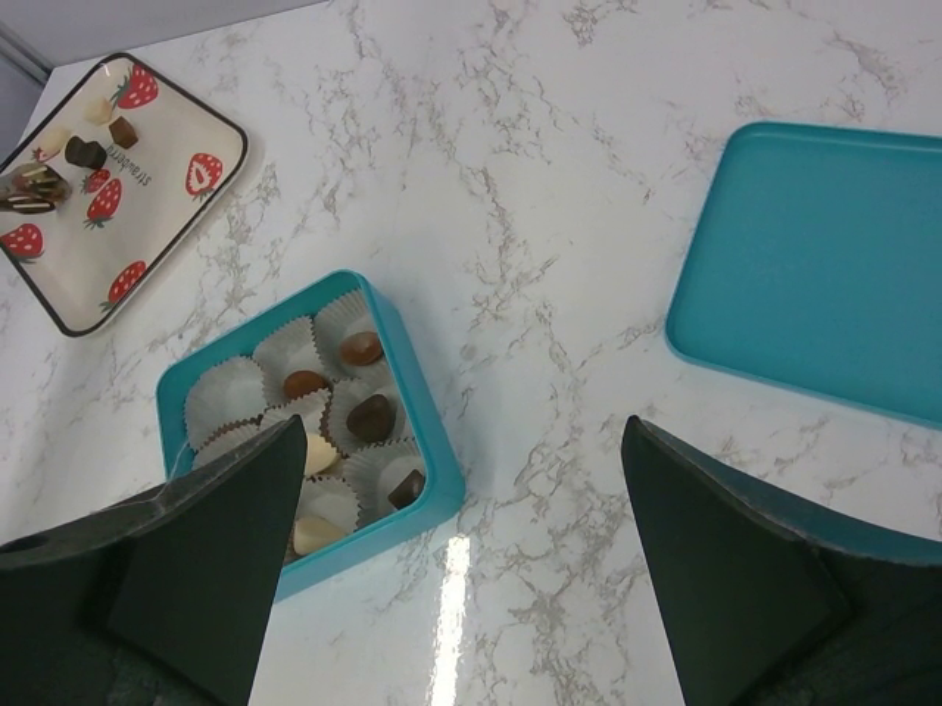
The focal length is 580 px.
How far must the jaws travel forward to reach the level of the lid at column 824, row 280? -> Approx. 18 cm.
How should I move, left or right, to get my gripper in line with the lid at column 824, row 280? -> Right.
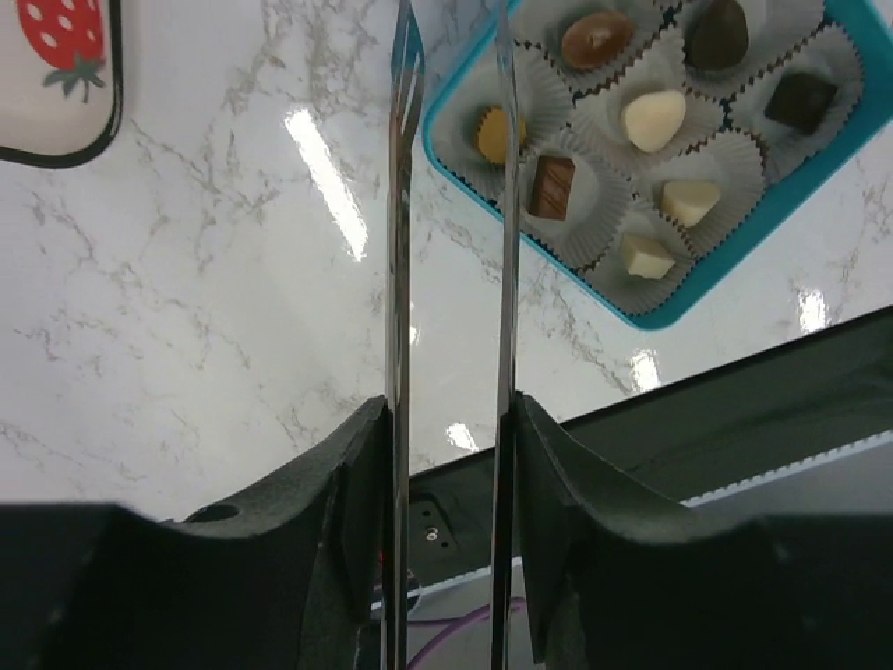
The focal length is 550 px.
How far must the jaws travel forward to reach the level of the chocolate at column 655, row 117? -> Approx. 20 cm.
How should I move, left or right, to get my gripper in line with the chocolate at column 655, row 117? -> Right.
